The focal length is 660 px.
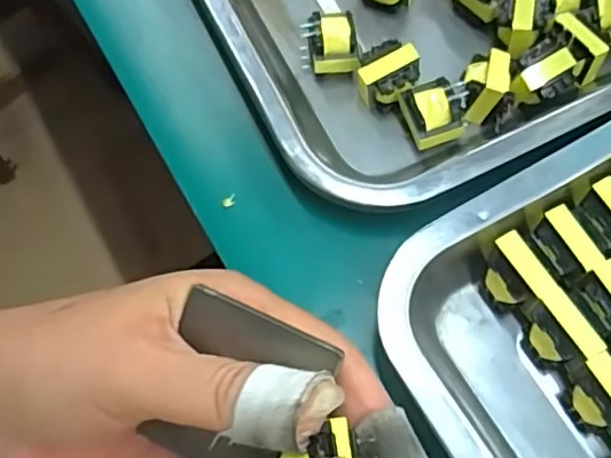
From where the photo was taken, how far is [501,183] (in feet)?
0.76

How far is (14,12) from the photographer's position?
3.683 ft

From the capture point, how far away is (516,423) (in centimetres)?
21.7

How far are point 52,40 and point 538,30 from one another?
1067 millimetres

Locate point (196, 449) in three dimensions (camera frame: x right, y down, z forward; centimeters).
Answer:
(-3.1, 6.5, 19.4)

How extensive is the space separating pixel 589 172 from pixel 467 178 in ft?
0.14

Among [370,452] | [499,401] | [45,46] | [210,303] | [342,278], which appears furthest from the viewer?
[45,46]

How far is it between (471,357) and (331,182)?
3.14 inches

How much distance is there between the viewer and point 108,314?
188mm

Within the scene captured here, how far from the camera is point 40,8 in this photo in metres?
1.12

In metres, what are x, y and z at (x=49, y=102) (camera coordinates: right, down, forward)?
(-0.482, -0.239, 1.301)

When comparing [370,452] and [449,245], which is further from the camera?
[449,245]

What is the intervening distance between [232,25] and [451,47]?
94mm

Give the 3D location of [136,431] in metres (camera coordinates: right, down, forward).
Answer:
(-0.049, 0.059, 0.196)

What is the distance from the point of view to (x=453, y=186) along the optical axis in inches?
9.37

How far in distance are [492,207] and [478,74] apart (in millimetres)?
57

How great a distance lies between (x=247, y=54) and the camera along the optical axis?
0.27 meters

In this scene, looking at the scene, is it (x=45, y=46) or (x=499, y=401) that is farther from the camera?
(x=45, y=46)

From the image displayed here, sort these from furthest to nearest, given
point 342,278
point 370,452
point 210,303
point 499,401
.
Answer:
point 342,278, point 499,401, point 210,303, point 370,452

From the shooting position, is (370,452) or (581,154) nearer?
(370,452)

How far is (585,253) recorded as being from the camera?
0.705 ft

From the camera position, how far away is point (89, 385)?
6.76 inches

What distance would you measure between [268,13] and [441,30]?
0.08 meters
